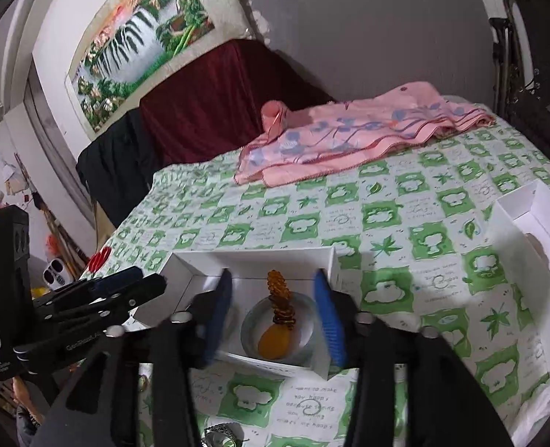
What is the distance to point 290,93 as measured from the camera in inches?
22.50

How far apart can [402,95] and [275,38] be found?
411 mm

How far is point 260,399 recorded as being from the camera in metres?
0.134

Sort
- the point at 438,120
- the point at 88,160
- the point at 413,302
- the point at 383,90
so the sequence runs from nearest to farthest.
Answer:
the point at 413,302
the point at 438,120
the point at 383,90
the point at 88,160

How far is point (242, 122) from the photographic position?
52.2cm

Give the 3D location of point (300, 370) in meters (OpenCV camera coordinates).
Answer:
(0.015, 0.085, 0.110)

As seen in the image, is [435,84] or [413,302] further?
[435,84]

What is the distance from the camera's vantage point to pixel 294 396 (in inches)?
5.05

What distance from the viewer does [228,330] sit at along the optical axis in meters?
0.195

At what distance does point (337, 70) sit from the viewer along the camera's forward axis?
547 millimetres

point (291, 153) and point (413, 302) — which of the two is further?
point (291, 153)

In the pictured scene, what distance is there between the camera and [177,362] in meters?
0.051

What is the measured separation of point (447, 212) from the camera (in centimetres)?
19.0

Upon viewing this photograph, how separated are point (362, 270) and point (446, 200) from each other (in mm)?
133

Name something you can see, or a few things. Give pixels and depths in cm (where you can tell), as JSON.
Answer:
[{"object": "white box lid", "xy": [532, 214]}, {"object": "silver ring", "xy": [221, 440]}, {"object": "white open box", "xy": [253, 258], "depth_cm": 20.5}, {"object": "orange pendant", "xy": [280, 319], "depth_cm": 17.0}]

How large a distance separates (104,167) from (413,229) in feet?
3.708

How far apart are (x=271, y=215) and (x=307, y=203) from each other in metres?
0.052

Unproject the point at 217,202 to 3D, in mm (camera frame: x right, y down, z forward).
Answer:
(-102, -36, 393)
